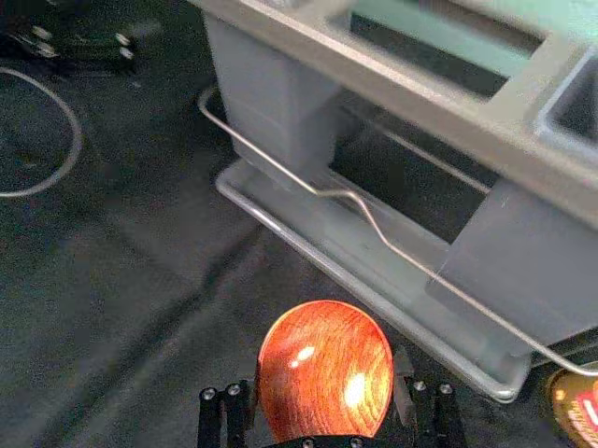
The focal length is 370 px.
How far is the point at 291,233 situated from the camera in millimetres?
250

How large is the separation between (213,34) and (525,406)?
0.870ft

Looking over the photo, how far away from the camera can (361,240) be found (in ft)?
0.86

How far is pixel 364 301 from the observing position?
0.24m

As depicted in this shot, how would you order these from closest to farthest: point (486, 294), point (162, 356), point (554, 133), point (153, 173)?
point (554, 133), point (486, 294), point (162, 356), point (153, 173)

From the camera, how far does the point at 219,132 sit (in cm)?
32.2

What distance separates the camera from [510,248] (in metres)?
0.14

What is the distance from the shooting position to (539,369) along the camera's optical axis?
0.22 meters

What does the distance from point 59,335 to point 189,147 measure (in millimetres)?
169

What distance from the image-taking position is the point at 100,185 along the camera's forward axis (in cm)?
29.1

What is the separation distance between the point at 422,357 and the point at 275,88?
7.09 inches

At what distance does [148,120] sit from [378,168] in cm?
20.8

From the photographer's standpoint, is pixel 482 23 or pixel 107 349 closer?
pixel 482 23

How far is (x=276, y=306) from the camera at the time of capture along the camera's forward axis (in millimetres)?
245

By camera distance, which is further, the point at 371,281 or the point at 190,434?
the point at 371,281

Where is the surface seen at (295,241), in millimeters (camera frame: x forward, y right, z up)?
(248, -2, -11)

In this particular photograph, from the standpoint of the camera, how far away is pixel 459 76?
37.6 centimetres

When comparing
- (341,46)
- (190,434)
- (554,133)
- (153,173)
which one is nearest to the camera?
(554,133)

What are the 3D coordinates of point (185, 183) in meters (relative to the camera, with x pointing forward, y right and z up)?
(0.293, -0.090, 0.033)

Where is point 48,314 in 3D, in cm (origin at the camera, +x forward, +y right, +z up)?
(24.0, -16.5, -5.9)

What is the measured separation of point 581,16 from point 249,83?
23.11 inches

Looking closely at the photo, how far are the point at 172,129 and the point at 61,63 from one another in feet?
0.36

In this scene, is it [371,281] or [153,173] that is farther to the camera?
[153,173]
